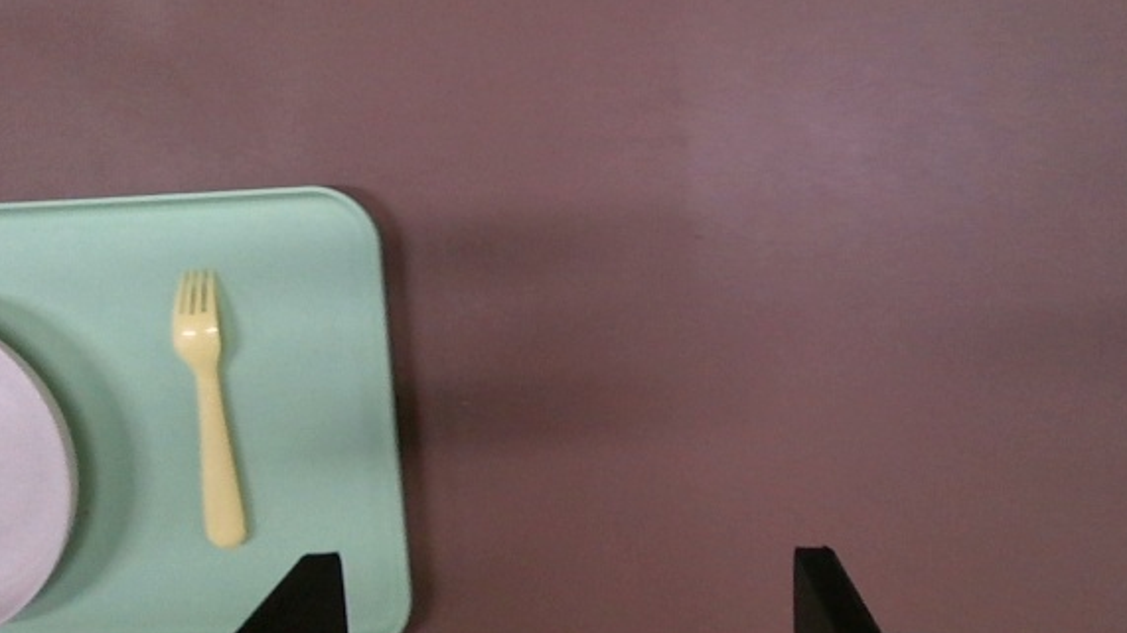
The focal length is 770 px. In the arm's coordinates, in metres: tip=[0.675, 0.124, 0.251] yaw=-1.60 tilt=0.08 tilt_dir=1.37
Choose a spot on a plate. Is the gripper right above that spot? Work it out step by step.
Plate: pixel (30, 462)
Going straight down, the gripper lands at: (631, 345)
Error right in the image ≈ -0.341 m
Error up in the image ≈ -0.063 m
Image right, in the arm's axes = (cos(yaw), sin(yaw)) = (cos(-1.60), sin(-1.60)) = (-0.029, -1.000)
Image up, in the arm's axes = (-sin(yaw), cos(yaw)) = (1.000, -0.029)
Move = error right × image right + error up × image up = -0.341 × (-0.029, -1.000) + (-0.063) × (1.000, -0.029) = (-0.053, 0.343) m
New position = tip + move = (0.675, 0.124) + (-0.053, 0.343) = (0.622, 0.467) m
Distance to move = √((-0.053)² + 0.343²) = 0.347 m
Lined up (within 0.02 m)? 0.347 ≥ 0.02, so no
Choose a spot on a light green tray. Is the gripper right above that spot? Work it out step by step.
Light green tray: pixel (77, 271)
Going straight down, the gripper lands at: (631, 345)
Error right in the image ≈ -0.305 m
Error up in the image ≈ 0.045 m
Image right, in the arm's axes = (cos(yaw), sin(yaw)) = (cos(-1.60), sin(-1.60)) = (-0.029, -1.000)
Image up, in the arm's axes = (-sin(yaw), cos(yaw)) = (1.000, -0.029)
Move = error right × image right + error up × image up = -0.305 × (-0.029, -1.000) + 0.045 × (1.000, -0.029) = (0.054, 0.304) m
New position = tip + move = (0.675, 0.124) + (0.054, 0.304) = (0.729, 0.428) m
Distance to move = √(0.054² + 0.304²) = 0.309 m
Lined up (within 0.02 m)? 0.309 ≥ 0.02, so no
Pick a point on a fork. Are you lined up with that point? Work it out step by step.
Fork: pixel (196, 330)
Going straight down, the gripper lands at: (631, 345)
Error right in the image ≈ -0.237 m
Error up in the image ≈ 0.012 m
Image right, in the arm's axes = (cos(yaw), sin(yaw)) = (cos(-1.60), sin(-1.60)) = (-0.029, -1.000)
Image up, in the arm's axes = (-sin(yaw), cos(yaw)) = (1.000, -0.029)
Move = error right × image right + error up × image up = -0.237 × (-0.029, -1.000) + 0.012 × (1.000, -0.029) = (0.019, 0.237) m
New position = tip + move = (0.675, 0.124) + (0.019, 0.237) = (0.694, 0.361) m
Distance to move = √(0.019² + 0.237²) = 0.238 m
Lined up (within 0.02 m)? 0.238 ≥ 0.02, so no
